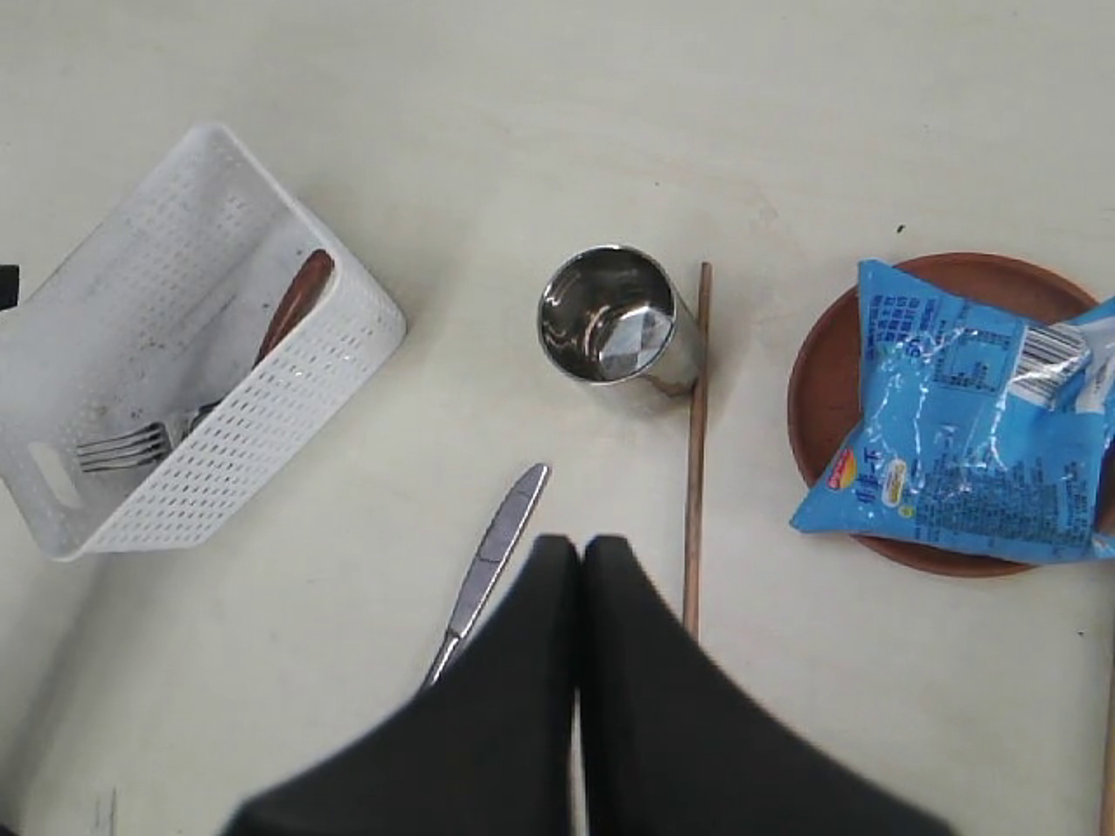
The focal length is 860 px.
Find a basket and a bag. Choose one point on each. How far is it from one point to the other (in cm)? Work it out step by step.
Basket: at (263, 438), depth ≈ 47.8 cm
Bag: at (967, 417), depth ≈ 35.1 cm
Offset in the image plane ≈ 32.9 cm
Depth offset = 47.8 − 35.1 = 12.7 cm
Distance = √(offset in the image plane² + depth offset²) = √(32.9² + 12.7²) = 35.3 cm
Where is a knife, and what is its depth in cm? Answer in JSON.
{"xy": [497, 549], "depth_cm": 46.2}
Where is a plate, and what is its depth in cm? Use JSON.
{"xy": [828, 375], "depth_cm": 41.6}
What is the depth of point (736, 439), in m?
0.44
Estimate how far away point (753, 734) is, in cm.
7.0
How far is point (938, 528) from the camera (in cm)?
35.7
